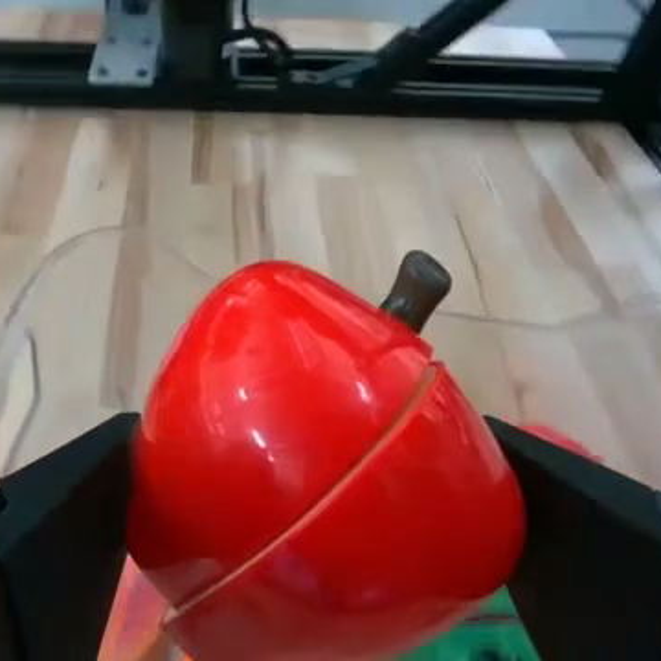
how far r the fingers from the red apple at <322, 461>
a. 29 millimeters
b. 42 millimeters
b
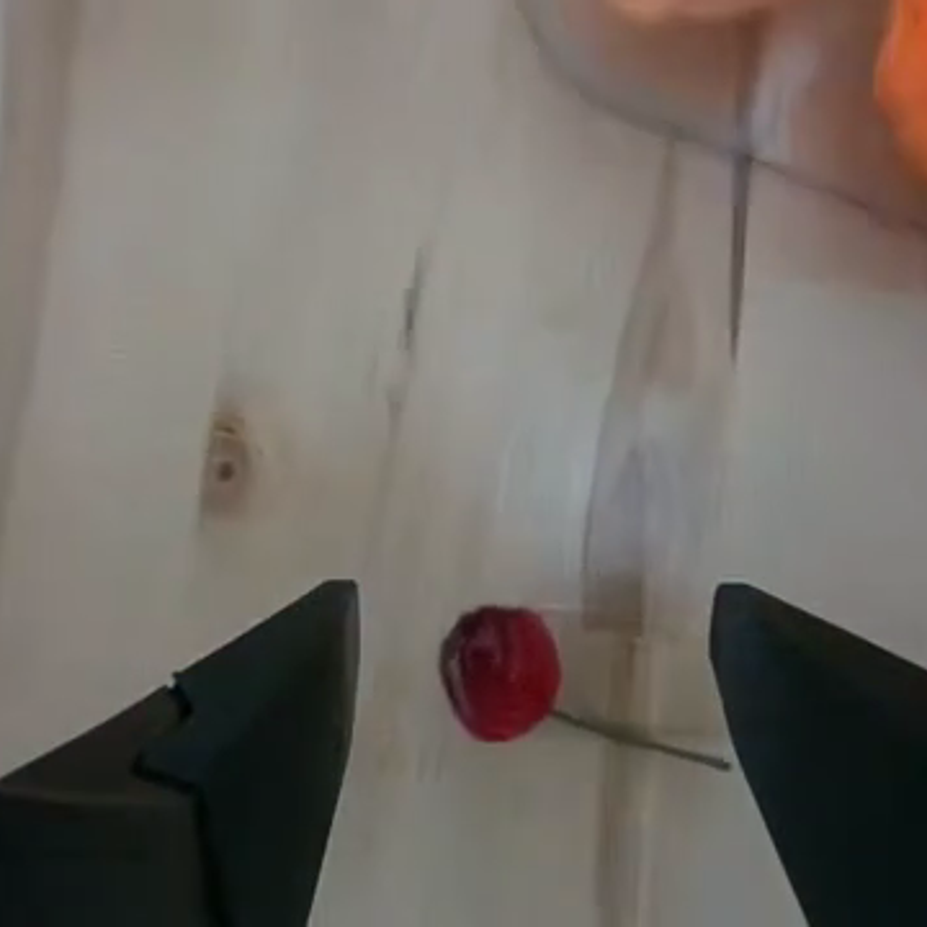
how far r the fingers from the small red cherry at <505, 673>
18 millimeters
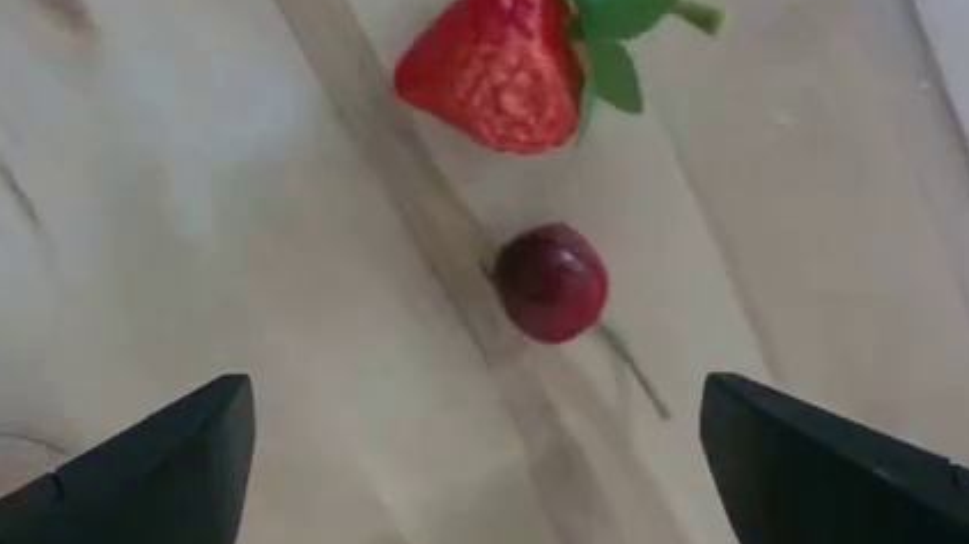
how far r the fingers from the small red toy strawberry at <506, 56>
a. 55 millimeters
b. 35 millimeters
a
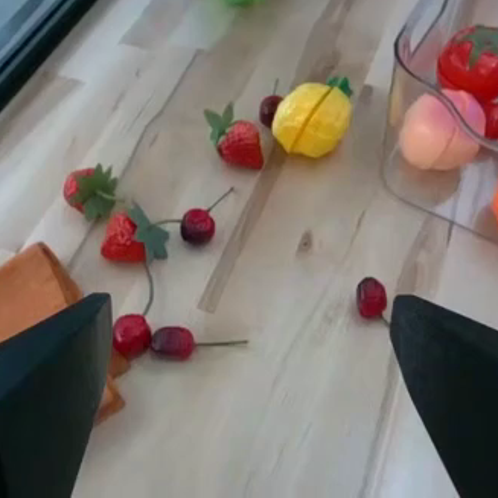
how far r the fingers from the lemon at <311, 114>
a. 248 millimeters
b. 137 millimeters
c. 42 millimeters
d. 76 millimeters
a
